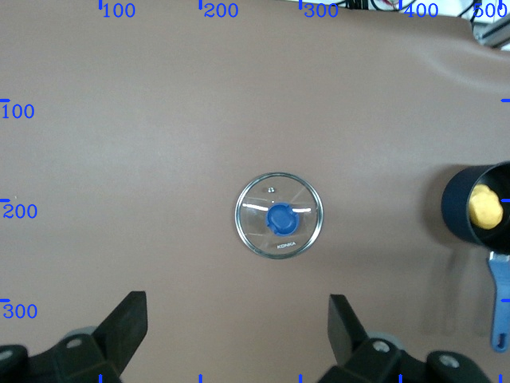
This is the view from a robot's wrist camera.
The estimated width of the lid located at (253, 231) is 17.4 centimetres.
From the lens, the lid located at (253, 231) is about 62.0 centimetres away.
